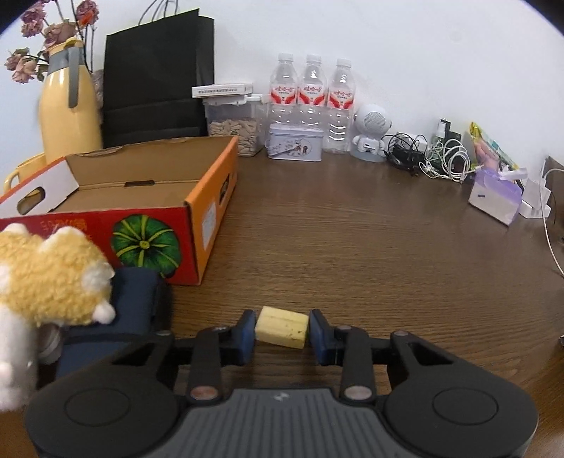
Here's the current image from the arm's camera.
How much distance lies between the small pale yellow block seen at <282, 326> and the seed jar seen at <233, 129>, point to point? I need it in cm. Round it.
43 cm.

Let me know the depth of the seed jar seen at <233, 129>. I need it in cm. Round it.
46 cm.

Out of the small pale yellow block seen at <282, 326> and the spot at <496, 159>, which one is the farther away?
The spot at <496, 159>.

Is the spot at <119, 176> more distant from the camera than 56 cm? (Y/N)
N.

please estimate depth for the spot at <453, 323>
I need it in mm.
175 mm.

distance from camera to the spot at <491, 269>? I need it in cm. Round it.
24 cm.

